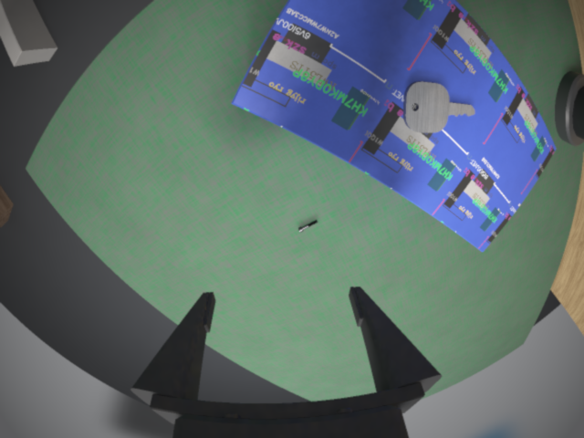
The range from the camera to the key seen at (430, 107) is 104 mm.
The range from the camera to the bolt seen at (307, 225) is 215 mm.
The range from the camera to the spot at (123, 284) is 1442 mm.
